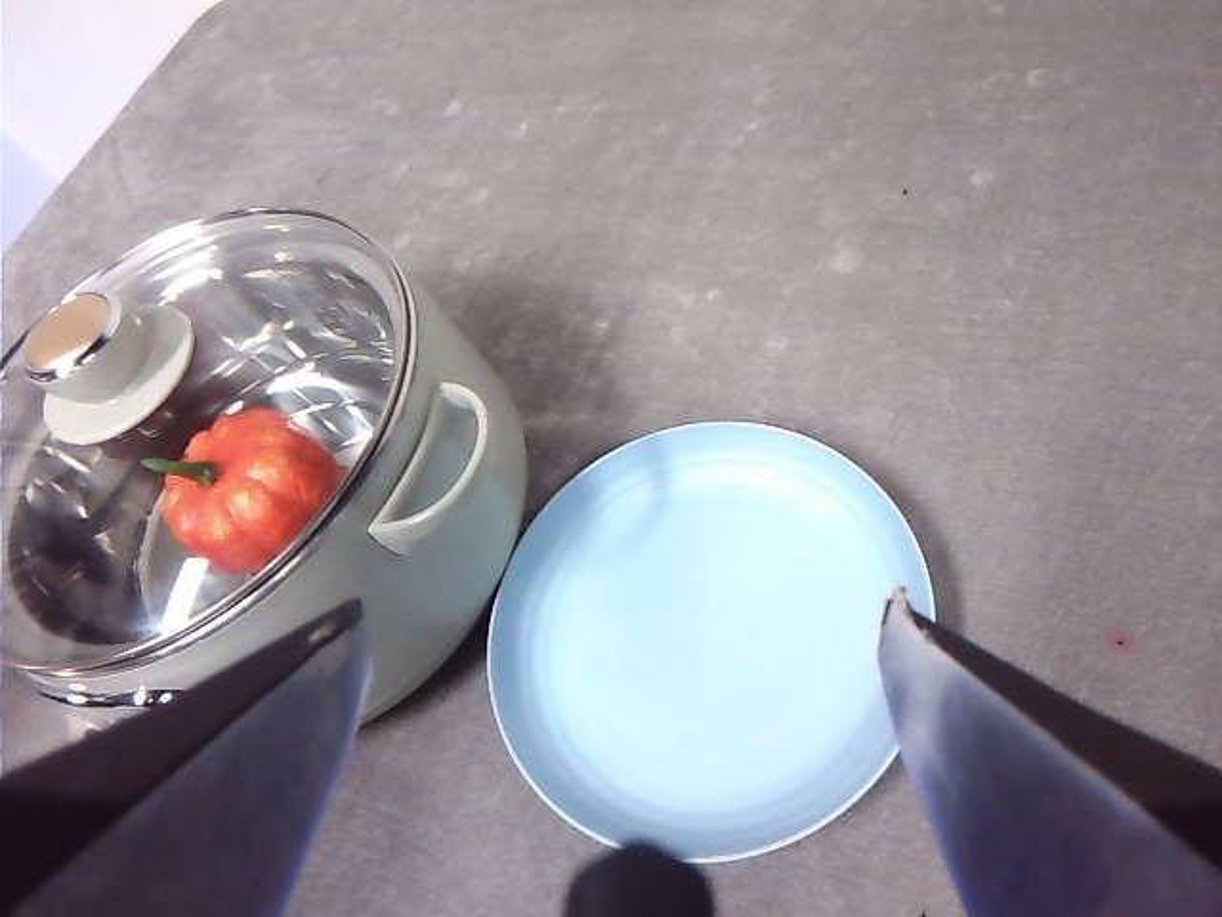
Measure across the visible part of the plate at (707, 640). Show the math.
Actual span ≈ 19.1 cm
Edges: (652, 839), (764, 426)
Span in the image = √((764 - 652)² + (839 - 426)²) = 428 px
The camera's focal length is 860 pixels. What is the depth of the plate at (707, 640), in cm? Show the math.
Depth = focal length · actual span / span in the image = 860 · 19.1 / 428 = 38.4 cm
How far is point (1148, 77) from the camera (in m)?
0.477
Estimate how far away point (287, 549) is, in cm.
32.1
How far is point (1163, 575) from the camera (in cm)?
34.9
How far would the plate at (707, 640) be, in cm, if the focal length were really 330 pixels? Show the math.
Depth = focal length · actual span / span in the image = 330 · 19.1 / 428 = 14.7 cm
